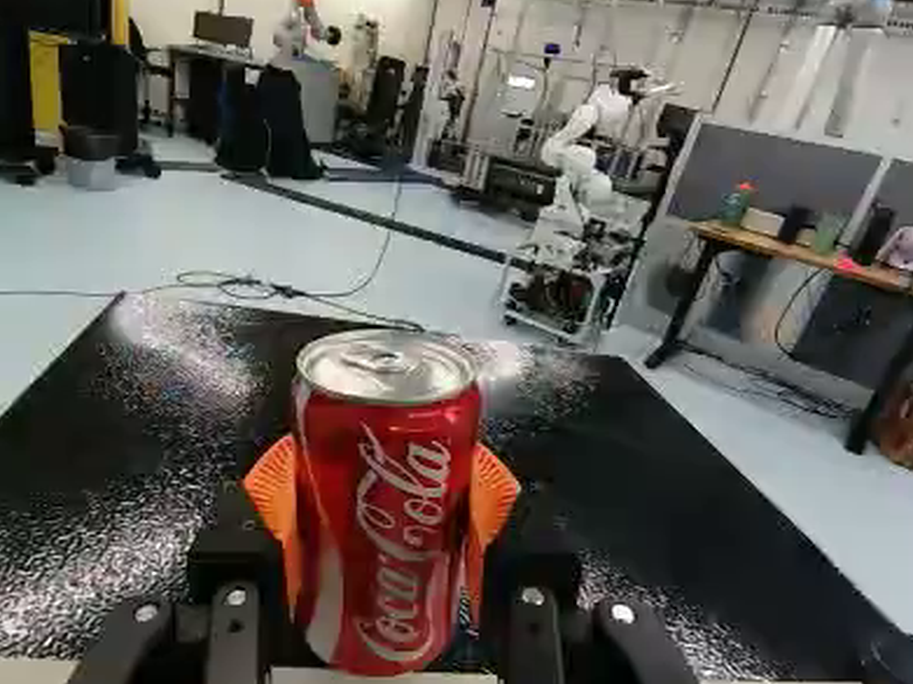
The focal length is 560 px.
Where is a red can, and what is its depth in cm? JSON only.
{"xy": [384, 400], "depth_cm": 15.3}
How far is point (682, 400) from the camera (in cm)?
258.7
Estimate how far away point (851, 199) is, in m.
2.57
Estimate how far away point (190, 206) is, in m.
3.80
